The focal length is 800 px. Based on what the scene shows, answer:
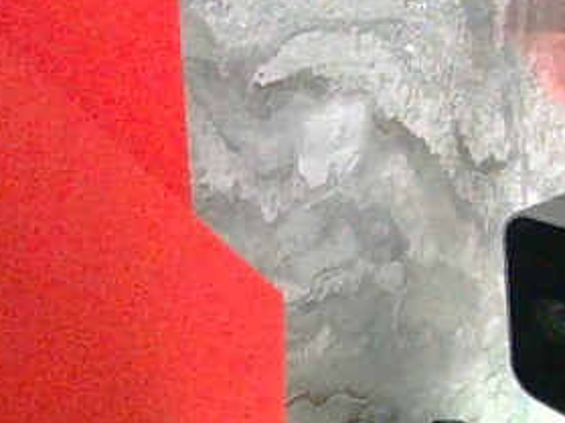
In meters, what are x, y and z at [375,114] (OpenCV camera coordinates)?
(0.017, -0.018, 0.154)

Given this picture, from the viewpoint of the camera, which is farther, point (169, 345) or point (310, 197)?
point (310, 197)

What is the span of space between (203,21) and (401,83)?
0.063 metres

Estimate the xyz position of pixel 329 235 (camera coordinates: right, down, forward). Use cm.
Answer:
(0.8, 0.4, 14.7)

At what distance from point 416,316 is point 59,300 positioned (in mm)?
127

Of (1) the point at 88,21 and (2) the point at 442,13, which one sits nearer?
(1) the point at 88,21

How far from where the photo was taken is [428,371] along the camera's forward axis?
0.667 ft

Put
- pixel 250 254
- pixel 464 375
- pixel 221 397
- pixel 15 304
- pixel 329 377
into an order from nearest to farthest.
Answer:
pixel 15 304 < pixel 221 397 < pixel 250 254 < pixel 329 377 < pixel 464 375

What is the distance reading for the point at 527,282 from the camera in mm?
164

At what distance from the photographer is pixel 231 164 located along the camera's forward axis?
118mm

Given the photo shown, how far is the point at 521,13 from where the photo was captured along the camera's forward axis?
0.211 metres

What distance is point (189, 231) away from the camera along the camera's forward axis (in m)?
0.087

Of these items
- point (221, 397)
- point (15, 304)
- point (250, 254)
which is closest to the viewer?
point (15, 304)

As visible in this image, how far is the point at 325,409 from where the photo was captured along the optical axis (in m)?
0.159

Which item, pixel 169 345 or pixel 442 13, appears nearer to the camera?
pixel 169 345

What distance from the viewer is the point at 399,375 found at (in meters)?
0.188

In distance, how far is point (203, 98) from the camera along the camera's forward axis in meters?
0.110

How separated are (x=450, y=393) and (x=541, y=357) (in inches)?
2.22

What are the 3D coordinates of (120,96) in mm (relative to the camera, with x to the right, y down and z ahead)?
(-17, -12, 83)

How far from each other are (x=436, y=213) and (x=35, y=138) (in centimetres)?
13.2

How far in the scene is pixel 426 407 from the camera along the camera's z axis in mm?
207

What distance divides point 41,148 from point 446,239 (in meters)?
0.140

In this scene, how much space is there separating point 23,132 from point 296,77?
67mm
